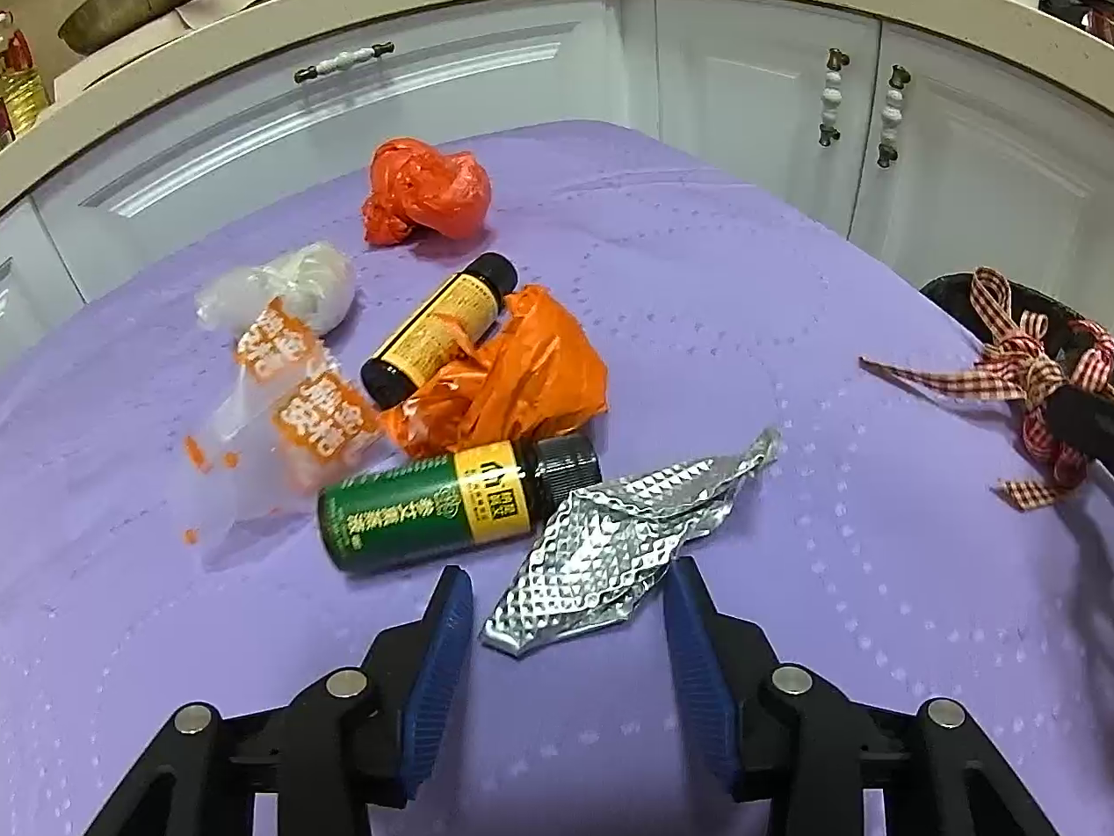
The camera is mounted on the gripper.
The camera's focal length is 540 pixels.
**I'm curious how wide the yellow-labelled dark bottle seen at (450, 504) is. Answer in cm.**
about 2.2 cm

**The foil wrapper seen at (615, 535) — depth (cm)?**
about 12.3 cm

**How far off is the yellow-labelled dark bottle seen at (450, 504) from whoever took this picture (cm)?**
about 12.3 cm

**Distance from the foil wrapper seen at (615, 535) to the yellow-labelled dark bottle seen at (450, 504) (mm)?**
about 39 mm

